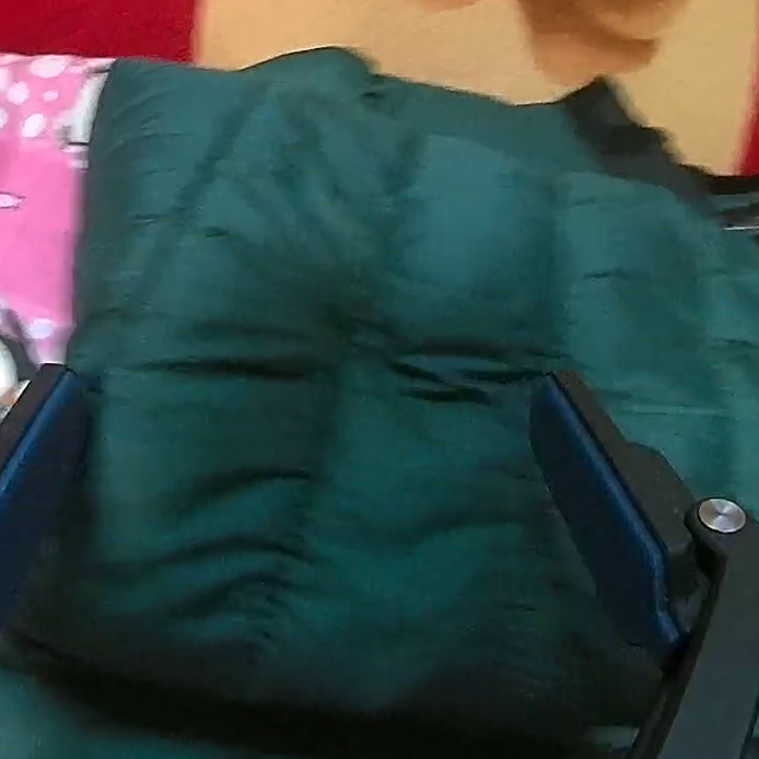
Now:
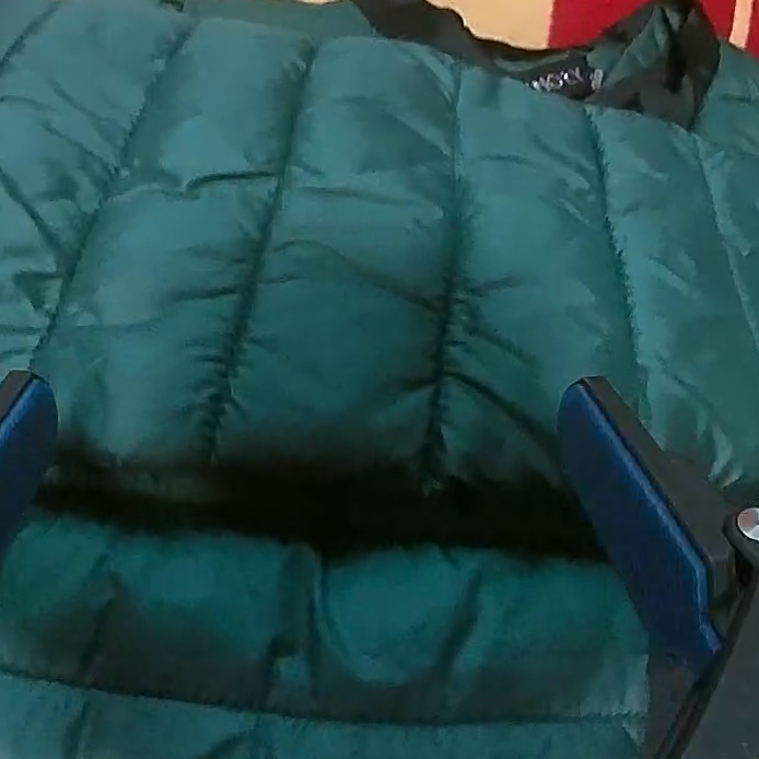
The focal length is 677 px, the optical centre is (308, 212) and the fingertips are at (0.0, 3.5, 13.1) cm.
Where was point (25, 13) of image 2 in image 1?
[216, 99]
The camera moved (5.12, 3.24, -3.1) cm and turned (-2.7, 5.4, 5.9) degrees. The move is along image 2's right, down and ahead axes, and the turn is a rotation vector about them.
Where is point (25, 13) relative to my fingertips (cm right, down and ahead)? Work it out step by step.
Same point in image 1: (216, 99)
Lens distortion: too large to triangulate
Estimated depth ≈ 22.3 cm
Right of the camera ≈ -10.3 cm
Down from the camera ≈ -7.2 cm
Offset = (right, down, depth) - fingertips = (-10.3, -7.2, 22.3) - (0.0, 3.5, 13.1) = (-10.3, -10.7, 9.2) cm
Between the fingers? no
